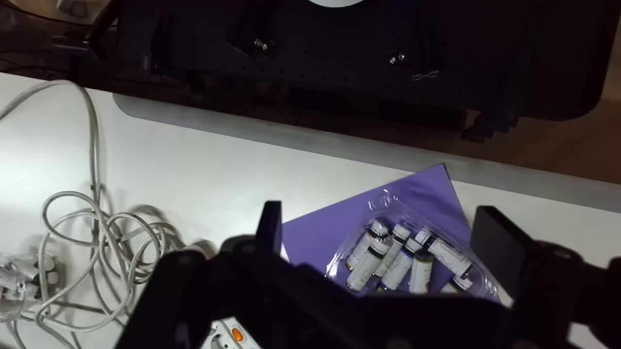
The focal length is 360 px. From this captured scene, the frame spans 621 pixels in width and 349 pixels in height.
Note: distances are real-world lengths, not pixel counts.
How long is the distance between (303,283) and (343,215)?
1.420 feet

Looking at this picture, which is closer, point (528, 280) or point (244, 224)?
point (528, 280)

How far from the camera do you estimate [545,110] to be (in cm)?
44.9

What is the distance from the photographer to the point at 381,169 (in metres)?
0.506

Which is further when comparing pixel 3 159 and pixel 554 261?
pixel 3 159

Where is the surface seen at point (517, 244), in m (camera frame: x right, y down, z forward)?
(0.073, 0.024, 0.127)

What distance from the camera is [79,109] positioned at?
63.3 cm

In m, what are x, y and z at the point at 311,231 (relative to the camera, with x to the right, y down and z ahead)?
(-0.001, 0.084, 0.533)

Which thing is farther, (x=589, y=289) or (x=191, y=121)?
(x=191, y=121)

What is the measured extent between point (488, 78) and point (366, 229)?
256 millimetres

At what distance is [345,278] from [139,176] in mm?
385

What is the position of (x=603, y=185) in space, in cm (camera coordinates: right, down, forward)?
(36.6, 1.2, 44.7)

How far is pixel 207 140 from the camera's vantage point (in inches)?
22.54

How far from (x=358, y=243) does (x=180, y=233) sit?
0.298m

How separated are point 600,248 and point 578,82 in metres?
0.209

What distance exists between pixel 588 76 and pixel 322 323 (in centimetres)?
51.4

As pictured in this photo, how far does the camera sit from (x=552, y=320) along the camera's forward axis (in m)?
0.079

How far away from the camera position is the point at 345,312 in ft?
0.264

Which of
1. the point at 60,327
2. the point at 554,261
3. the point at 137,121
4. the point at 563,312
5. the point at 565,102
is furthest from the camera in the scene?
the point at 60,327

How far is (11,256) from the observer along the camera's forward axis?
2.077 ft

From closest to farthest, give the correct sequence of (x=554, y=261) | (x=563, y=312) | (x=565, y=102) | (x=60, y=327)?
(x=563, y=312) → (x=554, y=261) → (x=565, y=102) → (x=60, y=327)

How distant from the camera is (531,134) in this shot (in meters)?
1.221

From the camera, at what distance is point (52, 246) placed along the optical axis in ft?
2.176
